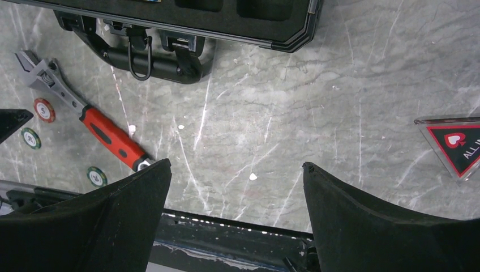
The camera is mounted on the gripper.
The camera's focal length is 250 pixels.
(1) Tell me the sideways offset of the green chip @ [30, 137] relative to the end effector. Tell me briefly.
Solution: 361mm to the left or so.
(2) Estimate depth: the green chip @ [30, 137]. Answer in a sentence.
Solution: The camera is 416mm from the green chip @ [30, 137].
